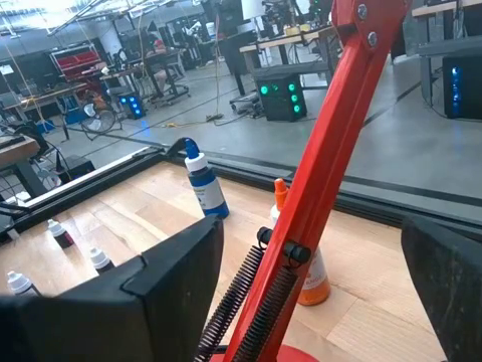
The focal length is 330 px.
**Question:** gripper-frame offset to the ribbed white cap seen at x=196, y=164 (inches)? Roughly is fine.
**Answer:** Move the gripper 5 inches to the left, 3 inches down and 12 inches forward.

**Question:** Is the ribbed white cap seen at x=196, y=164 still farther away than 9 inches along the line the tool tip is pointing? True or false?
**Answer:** true

